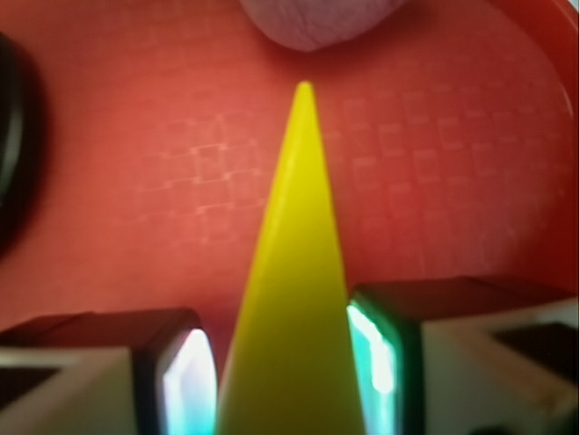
What's the depth to the textured tray floor seen at (435, 172), in inches? Approx. 3.1in.
If I'm looking through this camera, how far away is the spot at pixel (379, 254), in inches? Approx. 3.1in.
Is the spot at pixel (354, 180) less than 1in from the camera? (Y/N) N.
the depth at the spot at pixel (546, 126), in inches? Approx. 3.1in.
What's the camera depth reading for the spot at pixel (91, 31), in inches? Approx. 3.4in.
Estimate the distance from the camera to the spot at pixel (203, 285). Report lengths in inches. Approx. 3.1in.
Please give distance of the spot at pixel (91, 31) from the textured tray floor seen at (435, 172). Report lengths in inches. Approx. 4.3in.
